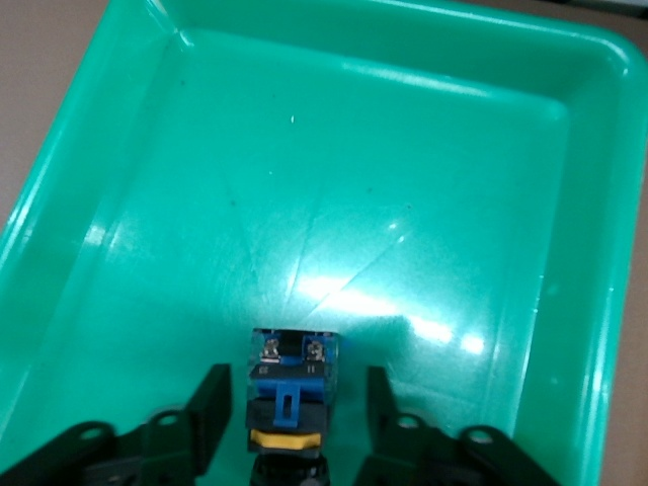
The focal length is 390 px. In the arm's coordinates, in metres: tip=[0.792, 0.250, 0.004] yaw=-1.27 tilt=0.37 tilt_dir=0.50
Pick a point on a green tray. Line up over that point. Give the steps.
Green tray: pixel (406, 177)
Where the gripper would land: (300, 387)
Gap right in the image ≈ 0.051 m
Gap up in the image ≈ 0.093 m
Image right, in the arm's axes = (cos(yaw), sin(yaw)) = (cos(-1.27), sin(-1.27)) = (0.296, -0.955)
Image up, in the arm's axes = (-sin(yaw), cos(yaw)) = (0.955, 0.296)
Move = gap right * image right + gap up * image up = 0.051 * (0.296, -0.955) + 0.093 * (0.955, 0.296) = (0.104, -0.021) m
New position = tip + move = (0.792, 0.250) + (0.104, -0.021) = (0.896, 0.229) m
Distance to move = sqrt(0.104^2 + (-0.021)^2) = 0.106 m
Lined up before the move (within 0.02 m)? 0.106 >= 0.02, so no
